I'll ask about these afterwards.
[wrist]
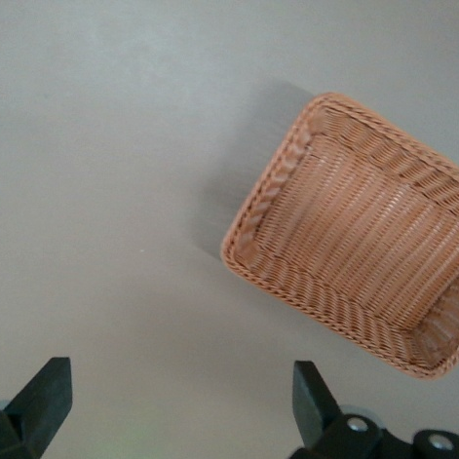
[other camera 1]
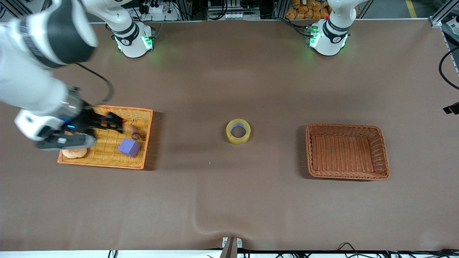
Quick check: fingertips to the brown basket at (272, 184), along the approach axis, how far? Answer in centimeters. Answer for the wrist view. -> The gripper's remaining advance to be level with the brown basket at (272, 184) is 30.9 cm.
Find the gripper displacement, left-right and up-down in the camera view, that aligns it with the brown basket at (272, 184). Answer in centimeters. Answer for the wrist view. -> The gripper is lined up with the brown basket at (272, 184) once it moves 9.0 cm to the right and 10.1 cm up.
